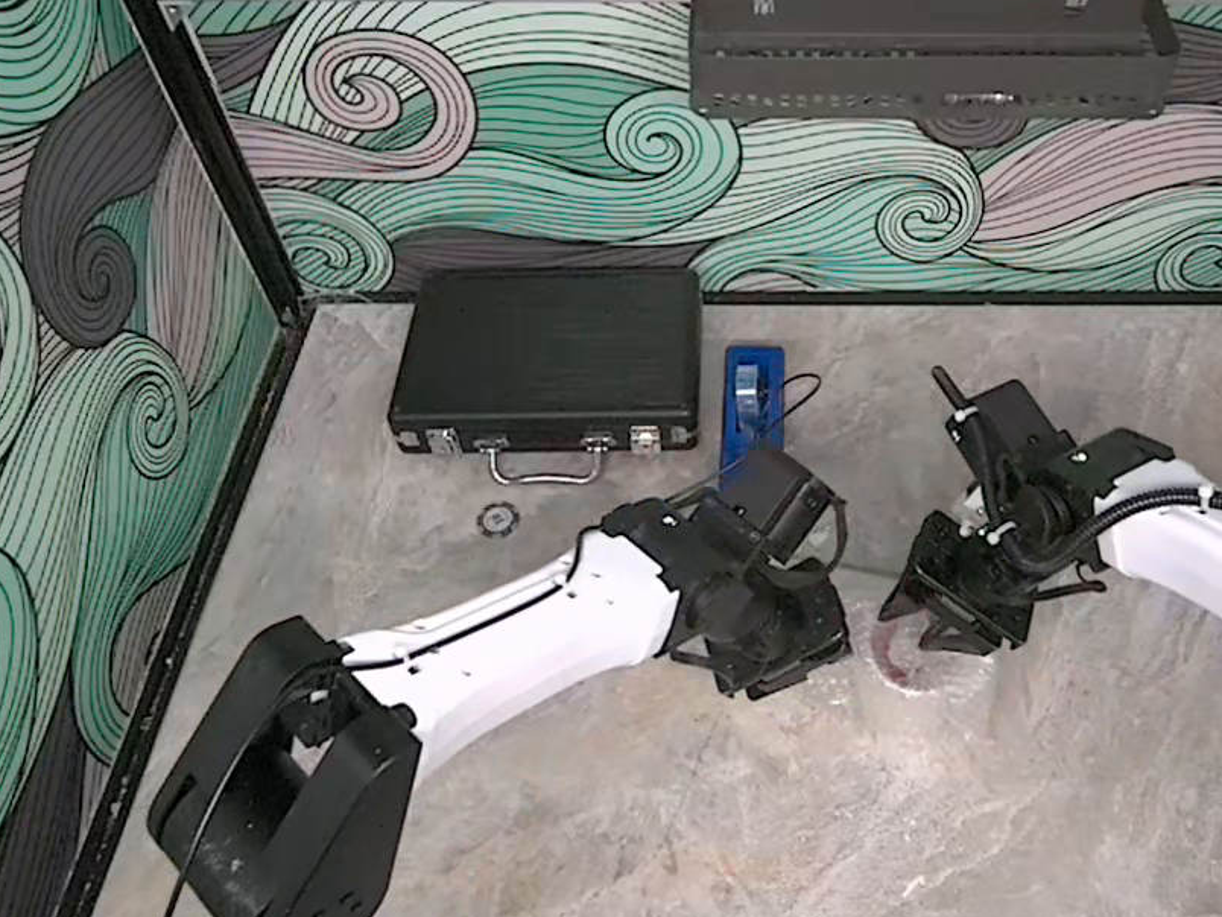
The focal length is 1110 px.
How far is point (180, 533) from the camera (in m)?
1.06
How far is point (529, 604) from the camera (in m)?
0.55
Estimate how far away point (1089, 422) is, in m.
1.13
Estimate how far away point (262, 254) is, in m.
1.21
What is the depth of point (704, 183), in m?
1.17
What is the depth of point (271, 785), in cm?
48.1
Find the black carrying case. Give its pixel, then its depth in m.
(476, 368), 1.101 m
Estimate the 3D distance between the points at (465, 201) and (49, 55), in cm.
39.3
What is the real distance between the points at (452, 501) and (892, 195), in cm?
55.5
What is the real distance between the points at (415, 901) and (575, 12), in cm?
76.4
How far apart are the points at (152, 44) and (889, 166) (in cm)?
70.5
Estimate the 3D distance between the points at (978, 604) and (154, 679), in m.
0.74
